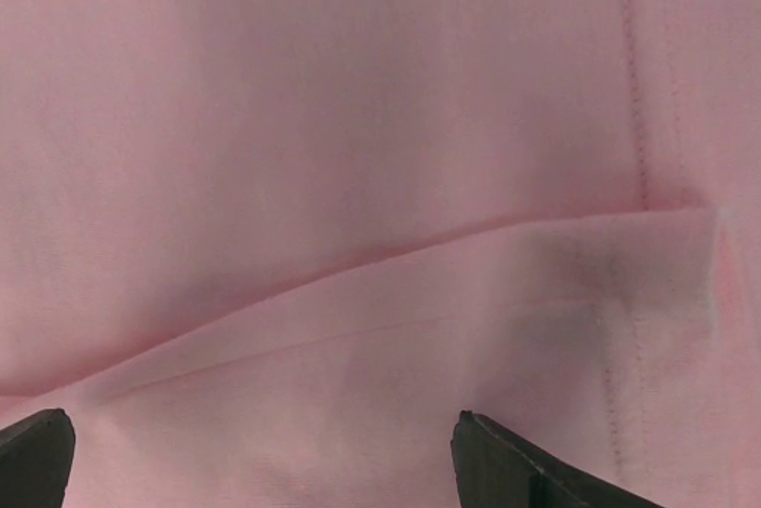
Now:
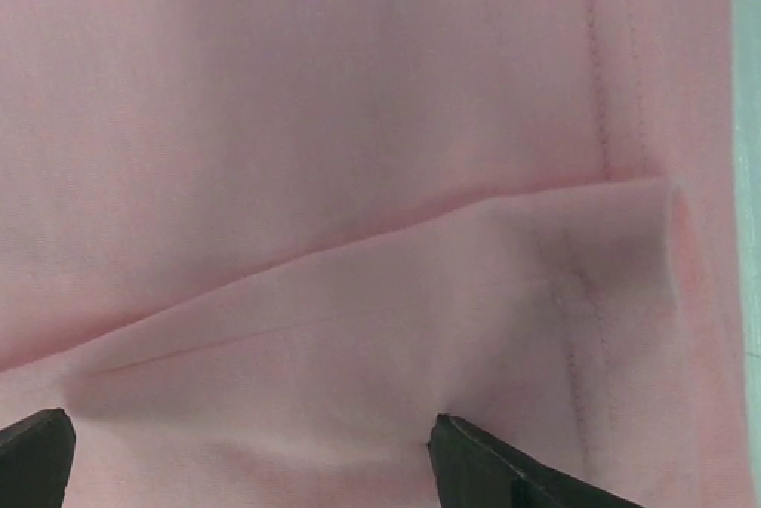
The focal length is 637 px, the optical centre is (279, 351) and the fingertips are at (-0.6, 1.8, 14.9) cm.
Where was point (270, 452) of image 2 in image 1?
[304, 466]
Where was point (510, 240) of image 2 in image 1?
[548, 261]
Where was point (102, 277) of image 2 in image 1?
[138, 298]
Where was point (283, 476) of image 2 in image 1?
[318, 490]
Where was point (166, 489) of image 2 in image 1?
[203, 503]
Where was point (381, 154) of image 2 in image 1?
[412, 179]
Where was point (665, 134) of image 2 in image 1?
[706, 166]
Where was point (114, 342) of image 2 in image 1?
[150, 359]
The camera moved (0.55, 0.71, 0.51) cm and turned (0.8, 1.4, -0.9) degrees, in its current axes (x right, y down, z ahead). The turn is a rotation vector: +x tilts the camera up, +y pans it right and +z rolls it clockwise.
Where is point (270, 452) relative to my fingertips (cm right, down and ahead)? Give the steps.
In image 1: (304, 466)
Lens distortion: small
Corrected for the turn = (304, 466) rotated by (-0.8, -1.4, 0.9) degrees = (287, 475)
Disparity in y = 475 − 452 = 23 px
Pixels from centre = 475 − 351 = 124 px
Depth = (focal length × move down − pixels from centre × move ahead) ÷ disparity = (637 × 0.71 − 124 × 0.51) ÷ 23 = (452.27 − 63.24) ÷ 23 = 389.03 ÷ 23 = 16.9 cm
Right of the camera = (x − centre x) × depth ÷ focal length = (270 − 279) × 16.9 ÷ 637 = -0.2 cm
Down from the camera = (y − centre y) × depth ÷ focal length = (452 − 351) × 16.9 ÷ 637 = 2.7 cm
Offset = (right, down, depth) − fingertips = (-0.2, 2.7, 16.9) − (-0.6, 1.8, 14.9) = (0.4, 0.9, 2.0) cm
Between the fingers? no
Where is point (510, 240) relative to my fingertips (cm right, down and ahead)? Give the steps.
In image 1: (548, 261)
Lens distortion: small
Corrected for the turn = (548, 261) rotated by (-0.8, -1.4, 0.9) degrees = (531, 275)
Disparity in y = 275 − 240 = 35 px
Pixels from centre = 275 − 351 = -76 px
Depth = (focal length × move down − pixels from centre × move ahead) ÷ disparity = (637 × 0.71 − (-76) × 0.51) ÷ 35 = (452.27 − (-38.76)) ÷ 35 = 491.03 ÷ 35 = 14.0 cm
Right of the camera = (x − centre x) × depth ÷ focal length = (510 − 279) × 14.0 ÷ 637 = 5.1 cm
Down from the camera = (y − centre y) × depth ÷ focal length = (240 − 351) × 14.0 ÷ 637 = -2.4 cm
Offset = (right, down, depth) − fingertips = (5.1, -2.4, 14.0) − (-0.6, 1.8, 14.9) = (5.7, -4.2, -0.9) cm
Between the fingers? no
